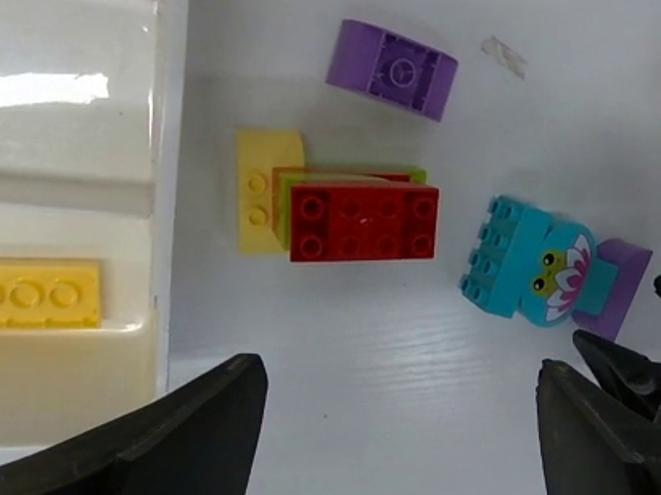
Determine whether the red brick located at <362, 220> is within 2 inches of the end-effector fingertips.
No.
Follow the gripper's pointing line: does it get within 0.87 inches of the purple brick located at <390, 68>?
No.
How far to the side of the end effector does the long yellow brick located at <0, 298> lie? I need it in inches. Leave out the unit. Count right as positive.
-7.3
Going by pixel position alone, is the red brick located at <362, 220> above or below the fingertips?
Above.
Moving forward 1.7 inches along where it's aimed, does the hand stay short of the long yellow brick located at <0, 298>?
Yes.
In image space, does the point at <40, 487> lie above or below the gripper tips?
Below.
